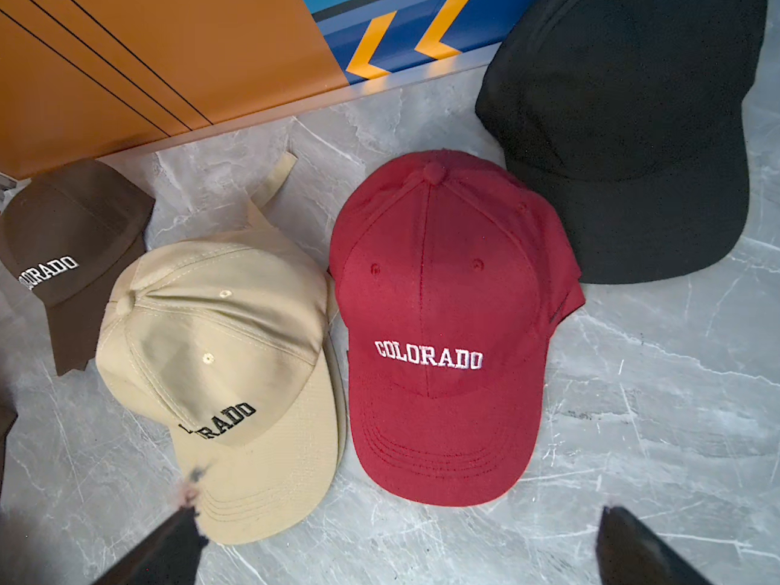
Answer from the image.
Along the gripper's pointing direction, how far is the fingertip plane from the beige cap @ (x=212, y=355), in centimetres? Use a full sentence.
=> In the pointing direction, the distance still to close between the jaws and the beige cap @ (x=212, y=355) is 20.7 cm.
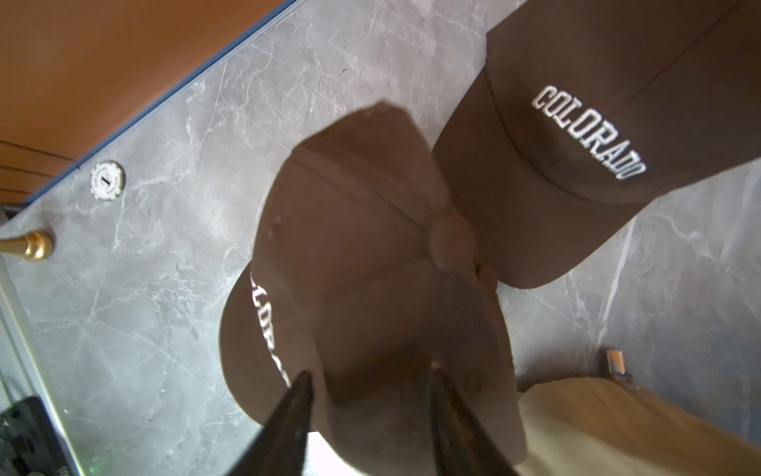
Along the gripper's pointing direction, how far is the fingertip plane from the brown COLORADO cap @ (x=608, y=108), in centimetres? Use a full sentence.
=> In the pointing direction, the distance still to close between the jaws and the brown COLORADO cap @ (x=608, y=108) is 10.4 cm.
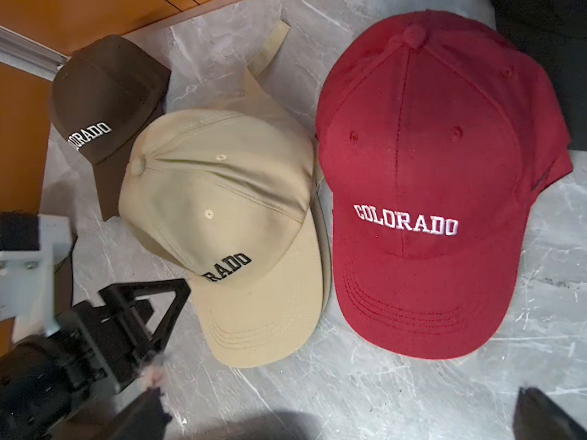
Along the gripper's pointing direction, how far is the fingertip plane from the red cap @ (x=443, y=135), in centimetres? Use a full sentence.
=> In the pointing direction, the distance still to close between the jaws and the red cap @ (x=443, y=135) is 15.8 cm.
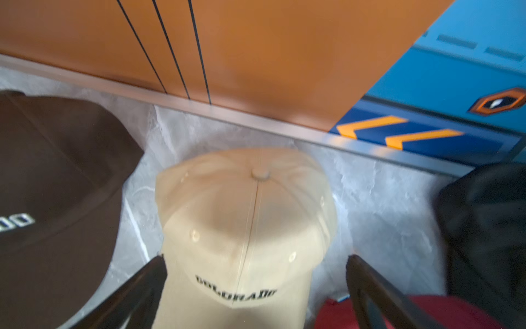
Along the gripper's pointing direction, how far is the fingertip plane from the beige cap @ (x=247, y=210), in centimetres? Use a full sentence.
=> In the pointing direction, the distance still to close between the jaws and the beige cap @ (x=247, y=210) is 4.9 cm.
